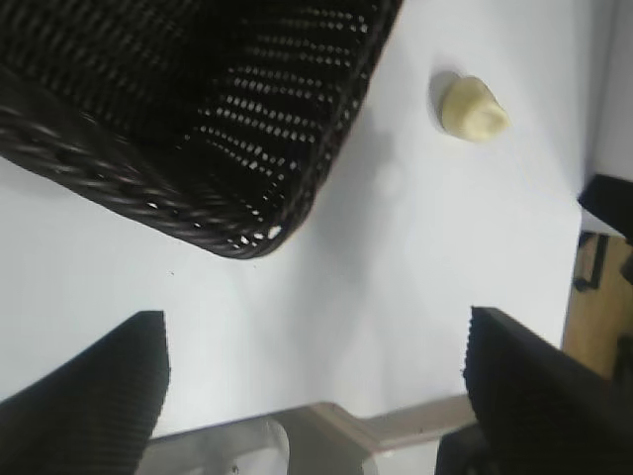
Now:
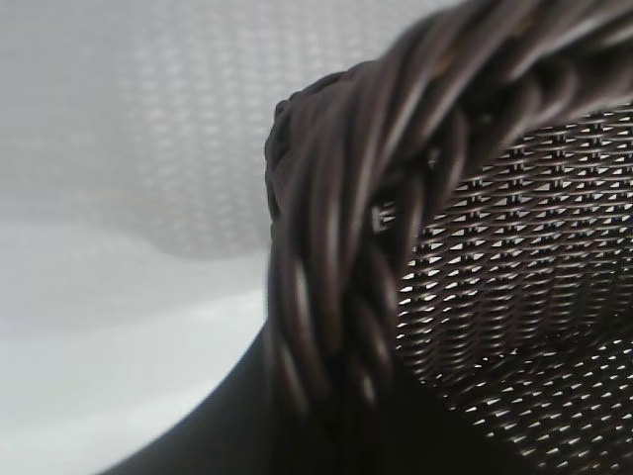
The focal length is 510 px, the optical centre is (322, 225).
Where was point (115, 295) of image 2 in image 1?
out of view
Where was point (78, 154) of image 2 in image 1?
out of view
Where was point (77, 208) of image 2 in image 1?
out of view
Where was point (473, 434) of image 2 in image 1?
on the gripper
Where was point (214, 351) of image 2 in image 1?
out of view
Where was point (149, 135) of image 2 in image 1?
out of view
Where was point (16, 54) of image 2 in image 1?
out of view
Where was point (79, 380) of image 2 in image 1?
out of view
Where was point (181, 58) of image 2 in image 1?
out of view
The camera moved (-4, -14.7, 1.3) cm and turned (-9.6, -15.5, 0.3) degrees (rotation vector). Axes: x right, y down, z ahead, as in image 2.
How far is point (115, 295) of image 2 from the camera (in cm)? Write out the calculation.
Match in image 1: out of view, so can't triangulate
Estimated depth ≈ 23.4 cm
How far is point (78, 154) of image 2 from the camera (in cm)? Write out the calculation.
Match in image 1: out of view, so can't triangulate
Estimated depth ≈ 21.4 cm
